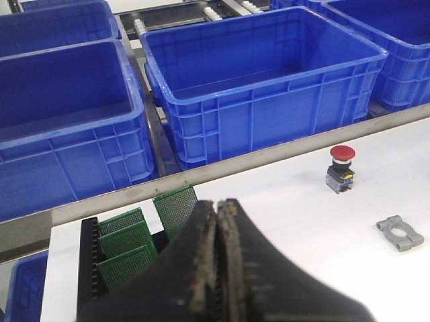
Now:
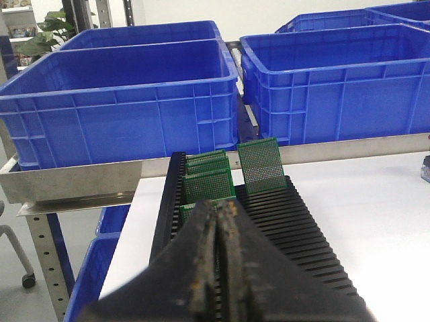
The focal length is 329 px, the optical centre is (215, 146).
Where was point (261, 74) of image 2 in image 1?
[168, 102]
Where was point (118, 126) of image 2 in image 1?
[12, 182]
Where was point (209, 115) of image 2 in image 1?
[119, 153]
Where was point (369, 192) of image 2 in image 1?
[284, 209]
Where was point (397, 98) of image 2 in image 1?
[301, 105]
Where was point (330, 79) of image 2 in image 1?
[239, 99]
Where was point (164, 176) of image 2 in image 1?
[79, 218]
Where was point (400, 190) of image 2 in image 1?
[309, 203]
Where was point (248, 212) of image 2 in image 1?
hidden
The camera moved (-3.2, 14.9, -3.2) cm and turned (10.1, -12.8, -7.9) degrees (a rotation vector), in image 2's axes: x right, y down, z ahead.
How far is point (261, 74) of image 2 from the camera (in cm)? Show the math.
In image 1: (168, 102)
Lens distortion: small
Without the rotation = (168, 102) rotated by (-10.1, 12.8, 7.9) degrees = (244, 160)
Disparity in y = 160 - 74 = 86 px
Pixels from centre = 160 - 146 = 14 px
Depth = (focal length × move down - pixels from centre × move ahead) / disparity = (329 × 14.9 - 14 × (-3.2)) / 86 = (4902.1 - (-44.8)) / 86 = 4946.9 / 86 = 57.5 cm
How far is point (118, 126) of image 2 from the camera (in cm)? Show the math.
In image 1: (12, 182)
Lens distortion: small
Without the rotation = (12, 182) rotated by (-10.1, 12.8, 7.9) degrees = (92, 214)
Disparity in y = 214 - 126 = 88 px
Pixels from centre = 214 - 146 = 68 px
Depth = (focal length × move down - pixels from centre × move ahead) / disparity = (329 × 14.9 - 68 × (-3.2)) / 88 = (4902.1 - (-217.6)) / 88 = 5119.7 / 88 = 58.2 cm
